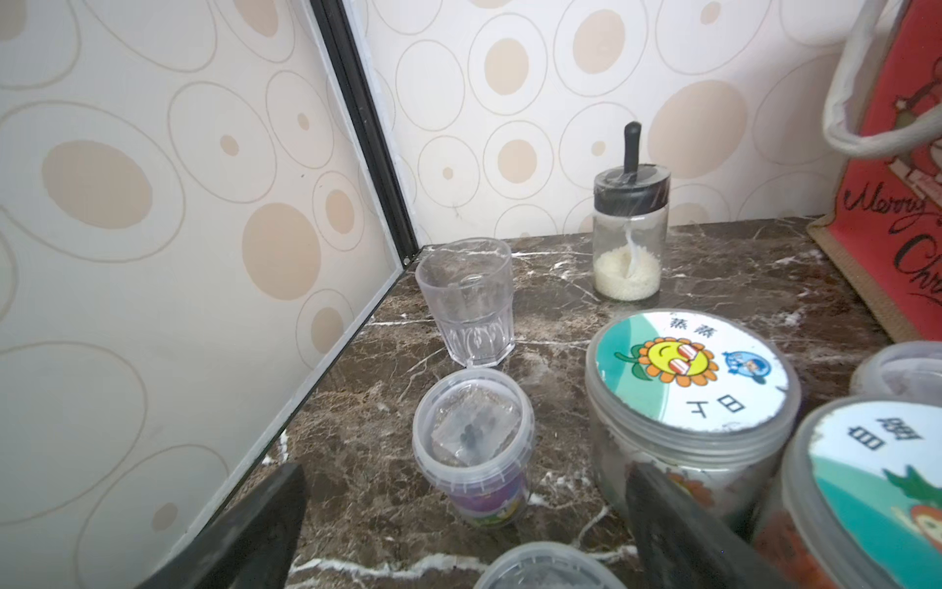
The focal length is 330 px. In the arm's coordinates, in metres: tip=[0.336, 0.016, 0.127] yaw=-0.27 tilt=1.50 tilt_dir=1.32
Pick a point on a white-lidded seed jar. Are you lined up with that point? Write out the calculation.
White-lidded seed jar: pixel (694, 391)
Going straight down, the gripper lands at: (500, 575)
Gap right in the image ≈ 0.092 m
Gap up in the image ≈ 0.044 m
Image right, in the arm's axes = (cos(yaw), sin(yaw)) = (cos(-0.27), sin(-0.27)) = (0.964, -0.267)
Image up, in the arm's axes = (-sin(yaw), cos(yaw)) = (0.267, 0.964)
Move = gap right × image right + gap up × image up = 0.092 × (0.964, -0.267) + 0.044 × (0.267, 0.964) = (0.100, 0.018) m
Goal = tip + move = (0.336, 0.016) + (0.100, 0.018) = (0.436, 0.034) m
Distance to move = √(0.100² + 0.018²) = 0.102 m
Lined up (within 0.02 m)? 0.102 ≥ 0.02, so no
